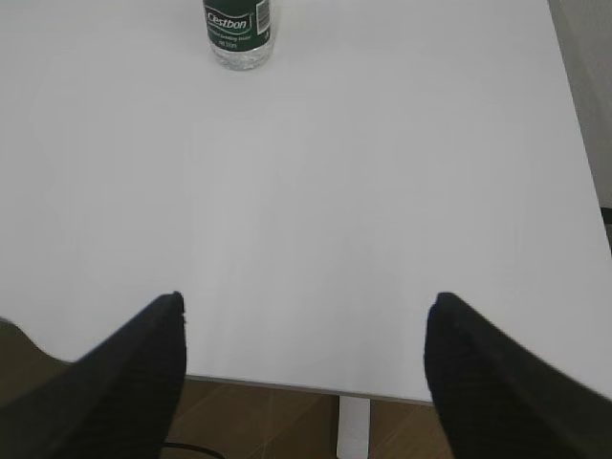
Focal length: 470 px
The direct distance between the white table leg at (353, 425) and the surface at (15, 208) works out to 76.1 cm.
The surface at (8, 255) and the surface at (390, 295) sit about 27.7 cm from each other.
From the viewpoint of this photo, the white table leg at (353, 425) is 91.6 cm away.
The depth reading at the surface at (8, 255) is 34.0 cm.
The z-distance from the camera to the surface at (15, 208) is 35.9 cm.
